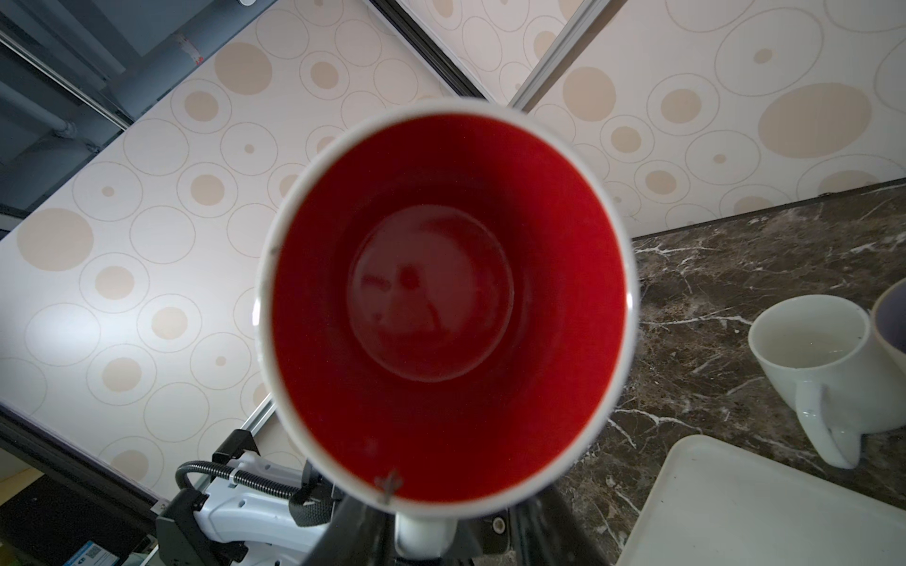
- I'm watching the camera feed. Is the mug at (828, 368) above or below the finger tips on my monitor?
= above
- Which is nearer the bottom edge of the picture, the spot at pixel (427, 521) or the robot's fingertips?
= the spot at pixel (427, 521)
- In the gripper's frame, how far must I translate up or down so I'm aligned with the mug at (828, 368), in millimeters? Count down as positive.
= 90
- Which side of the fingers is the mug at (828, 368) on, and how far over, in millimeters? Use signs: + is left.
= -312
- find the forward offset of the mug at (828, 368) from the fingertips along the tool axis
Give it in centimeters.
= 13.7
